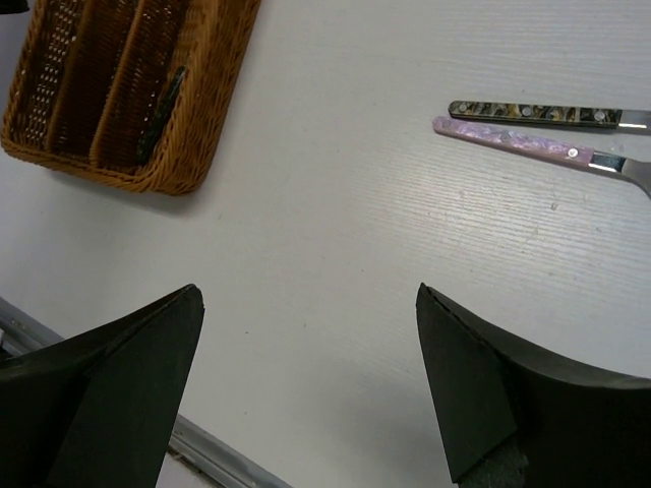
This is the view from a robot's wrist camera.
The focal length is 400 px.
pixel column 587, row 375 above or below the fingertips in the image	Below.
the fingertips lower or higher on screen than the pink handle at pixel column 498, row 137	Lower.
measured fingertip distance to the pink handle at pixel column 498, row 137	0.23m.
